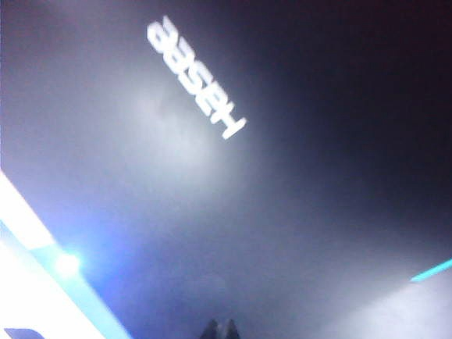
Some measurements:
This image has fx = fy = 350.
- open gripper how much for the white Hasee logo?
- Approx. 0.7 inches
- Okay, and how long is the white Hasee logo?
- Approx. 3.1 inches
